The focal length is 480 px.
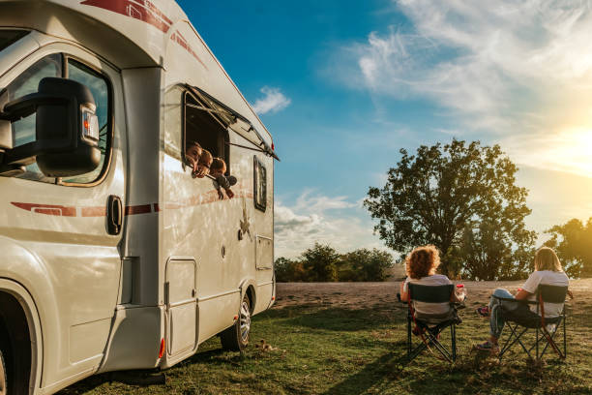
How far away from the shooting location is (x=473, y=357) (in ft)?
18.6

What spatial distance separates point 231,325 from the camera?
5.59 meters

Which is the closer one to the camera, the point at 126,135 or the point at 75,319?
the point at 75,319

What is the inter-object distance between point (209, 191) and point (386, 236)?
80.2 ft

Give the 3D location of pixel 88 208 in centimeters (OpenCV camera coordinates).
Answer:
(-133, 7, 306)

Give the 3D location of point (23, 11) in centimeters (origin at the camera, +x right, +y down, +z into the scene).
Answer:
(-159, -109, 279)

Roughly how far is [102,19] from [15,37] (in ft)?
2.18

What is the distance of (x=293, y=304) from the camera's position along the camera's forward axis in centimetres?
1148

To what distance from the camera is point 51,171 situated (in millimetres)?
2457

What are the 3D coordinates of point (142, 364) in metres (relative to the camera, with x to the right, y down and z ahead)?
(-1.11, 1.20, 3.44)

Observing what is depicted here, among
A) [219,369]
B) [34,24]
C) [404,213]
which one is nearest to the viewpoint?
[34,24]

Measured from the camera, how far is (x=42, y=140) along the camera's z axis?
2.33 m

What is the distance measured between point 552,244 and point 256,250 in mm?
34778

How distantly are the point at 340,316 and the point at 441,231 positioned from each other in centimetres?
1963

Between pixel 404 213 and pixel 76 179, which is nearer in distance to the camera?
pixel 76 179

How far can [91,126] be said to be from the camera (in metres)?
2.47

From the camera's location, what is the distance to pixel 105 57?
3.45m

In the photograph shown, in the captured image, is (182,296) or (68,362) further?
(182,296)

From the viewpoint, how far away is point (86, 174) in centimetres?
307

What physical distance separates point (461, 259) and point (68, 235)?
25.8 meters

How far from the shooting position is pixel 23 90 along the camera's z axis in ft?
8.66

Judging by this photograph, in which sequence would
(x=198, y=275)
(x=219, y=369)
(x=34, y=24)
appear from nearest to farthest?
1. (x=34, y=24)
2. (x=198, y=275)
3. (x=219, y=369)

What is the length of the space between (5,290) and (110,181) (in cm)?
104
